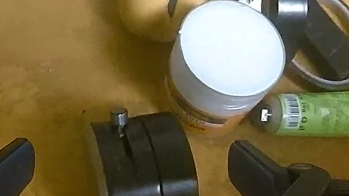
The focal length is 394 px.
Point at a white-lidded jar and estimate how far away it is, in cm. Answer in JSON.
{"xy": [226, 65], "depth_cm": 16.2}
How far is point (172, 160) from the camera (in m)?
0.15
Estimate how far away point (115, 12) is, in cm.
23.9
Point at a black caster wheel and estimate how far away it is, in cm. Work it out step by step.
Location: (145, 173)
Edge pixels: (97, 179), (194, 166)
Size in the image = √((194 − 97)² + (179 − 166)²) = 98 px
Physical size ≈ 3.9 cm
Depth = focal length × physical size ÷ size in the image = 394 × 3.9 ÷ 98 = 15.7 cm
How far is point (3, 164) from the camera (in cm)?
12.0
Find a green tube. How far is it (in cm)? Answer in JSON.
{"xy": [327, 122], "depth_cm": 19.9}
